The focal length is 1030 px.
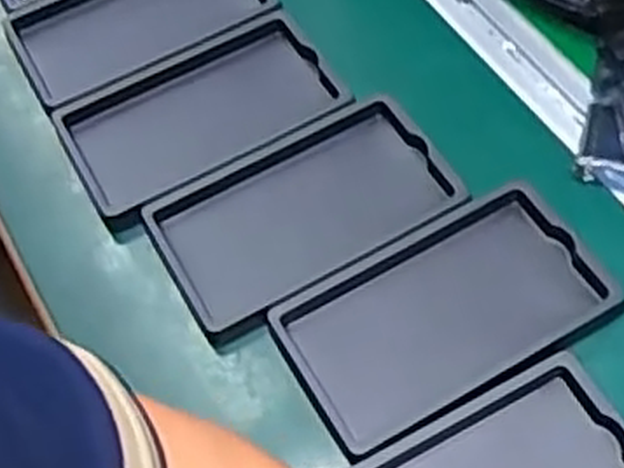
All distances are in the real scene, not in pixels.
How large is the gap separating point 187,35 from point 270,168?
0.105 metres

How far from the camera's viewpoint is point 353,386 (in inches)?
21.46

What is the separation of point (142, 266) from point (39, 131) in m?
0.112

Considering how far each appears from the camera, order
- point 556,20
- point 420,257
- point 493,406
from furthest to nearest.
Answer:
point 556,20
point 420,257
point 493,406

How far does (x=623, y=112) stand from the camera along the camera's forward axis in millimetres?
577

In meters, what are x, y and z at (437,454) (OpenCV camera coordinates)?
(0.059, 0.103, 0.476)

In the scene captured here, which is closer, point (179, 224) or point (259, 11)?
point (179, 224)

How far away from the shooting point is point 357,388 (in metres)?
0.545

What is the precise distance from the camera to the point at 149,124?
61.3 centimetres

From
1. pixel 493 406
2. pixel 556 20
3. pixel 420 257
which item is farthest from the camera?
pixel 556 20

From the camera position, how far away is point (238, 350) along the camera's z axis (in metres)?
0.528

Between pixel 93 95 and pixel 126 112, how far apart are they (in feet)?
0.071

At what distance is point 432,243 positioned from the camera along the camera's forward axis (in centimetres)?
53.9

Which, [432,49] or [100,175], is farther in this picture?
[432,49]

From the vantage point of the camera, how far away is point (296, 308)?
0.521 m

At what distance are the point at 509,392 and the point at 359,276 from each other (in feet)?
0.317

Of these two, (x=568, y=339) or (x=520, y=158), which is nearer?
(x=568, y=339)

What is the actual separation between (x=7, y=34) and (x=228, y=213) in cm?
19.9

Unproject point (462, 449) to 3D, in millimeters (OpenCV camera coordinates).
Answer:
(70, 100, 476)

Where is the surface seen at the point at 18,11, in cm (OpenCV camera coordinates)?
(-18.9, -14.4, 66.5)

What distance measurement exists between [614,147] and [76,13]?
34.6cm

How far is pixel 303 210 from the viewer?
1.918 feet

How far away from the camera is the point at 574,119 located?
0.588 meters
